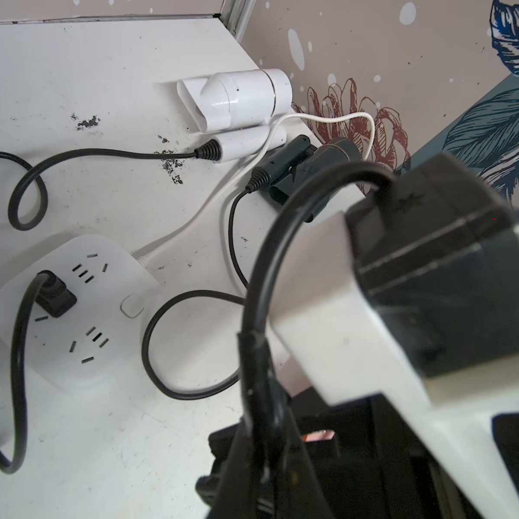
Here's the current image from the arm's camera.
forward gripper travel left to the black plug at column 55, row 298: 10.1 cm.
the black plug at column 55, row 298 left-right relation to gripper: Left.
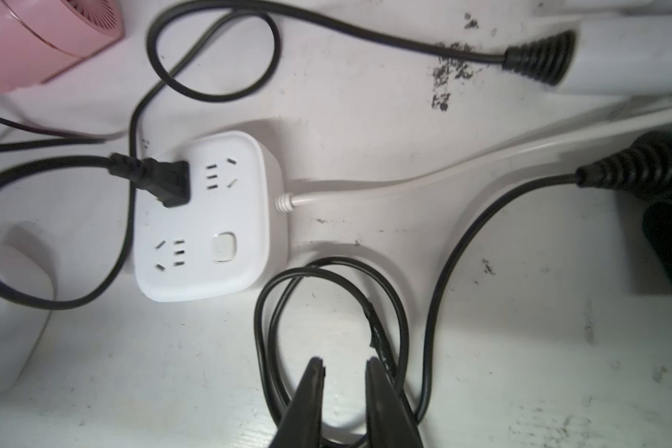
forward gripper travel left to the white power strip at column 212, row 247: 6.9 cm.
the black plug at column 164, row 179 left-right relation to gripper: Left.
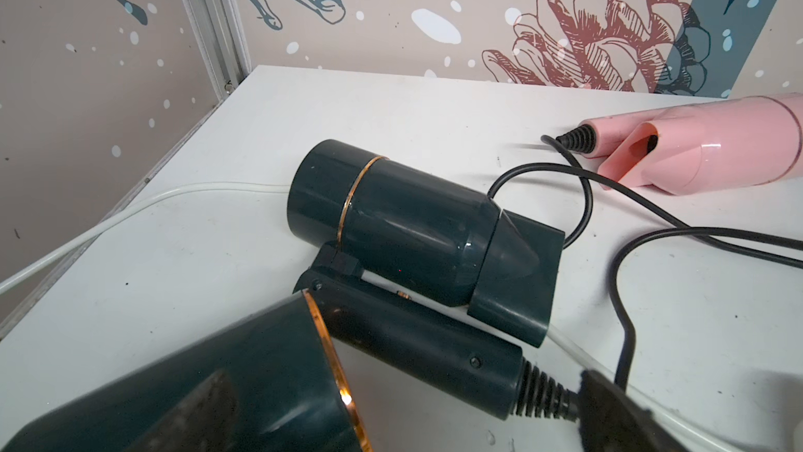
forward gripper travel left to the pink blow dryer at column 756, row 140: 17.6 cm.
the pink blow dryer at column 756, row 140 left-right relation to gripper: Right.
